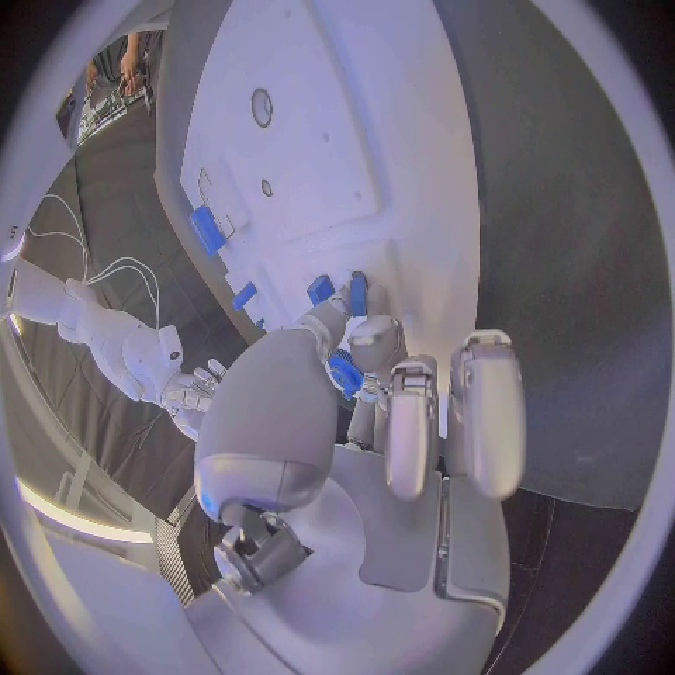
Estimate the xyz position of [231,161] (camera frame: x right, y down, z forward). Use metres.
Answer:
(-0.104, -0.136, 0.132)

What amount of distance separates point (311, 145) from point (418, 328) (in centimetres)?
12.0

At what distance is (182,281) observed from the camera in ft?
2.671

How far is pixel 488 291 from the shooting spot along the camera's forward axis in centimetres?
8.7

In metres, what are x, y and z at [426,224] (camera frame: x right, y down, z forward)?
(0.045, -0.049, 0.087)

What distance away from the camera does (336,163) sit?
0.086 m

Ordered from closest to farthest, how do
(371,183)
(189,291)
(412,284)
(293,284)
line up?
(371,183), (412,284), (293,284), (189,291)

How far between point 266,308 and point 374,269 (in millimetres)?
200

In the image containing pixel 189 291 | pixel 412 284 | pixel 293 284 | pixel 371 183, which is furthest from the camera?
pixel 189 291

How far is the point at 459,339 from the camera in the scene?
0.116 meters

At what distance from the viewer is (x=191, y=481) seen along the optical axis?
0.897m

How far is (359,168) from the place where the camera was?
8.2 centimetres

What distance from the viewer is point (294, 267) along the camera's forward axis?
18.1cm

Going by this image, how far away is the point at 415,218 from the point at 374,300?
0.046m

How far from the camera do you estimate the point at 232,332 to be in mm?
1177

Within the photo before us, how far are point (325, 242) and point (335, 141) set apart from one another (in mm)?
64

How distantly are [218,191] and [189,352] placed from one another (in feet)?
3.694

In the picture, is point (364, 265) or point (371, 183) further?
point (364, 265)

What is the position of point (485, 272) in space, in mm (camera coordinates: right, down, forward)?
(78, -29, 82)

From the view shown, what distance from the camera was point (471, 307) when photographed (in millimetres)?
97

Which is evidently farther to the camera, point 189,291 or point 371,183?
point 189,291

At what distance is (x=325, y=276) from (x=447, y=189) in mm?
102

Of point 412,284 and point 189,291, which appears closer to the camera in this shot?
point 412,284
